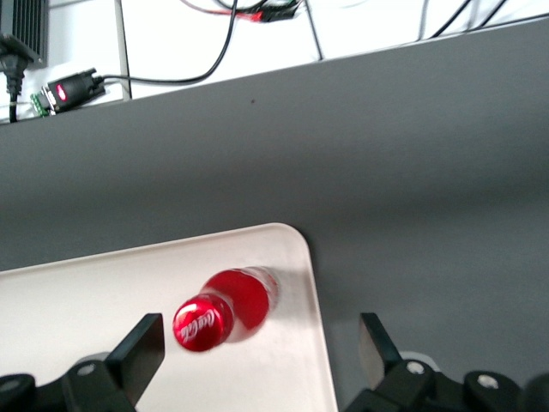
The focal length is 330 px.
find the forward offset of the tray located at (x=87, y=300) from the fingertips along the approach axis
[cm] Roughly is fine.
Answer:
18
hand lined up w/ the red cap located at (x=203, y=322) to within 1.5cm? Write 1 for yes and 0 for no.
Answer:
0
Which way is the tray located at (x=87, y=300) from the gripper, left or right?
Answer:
left
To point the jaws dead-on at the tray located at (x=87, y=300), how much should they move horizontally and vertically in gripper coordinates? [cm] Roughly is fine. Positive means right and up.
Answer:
(-19, -7)
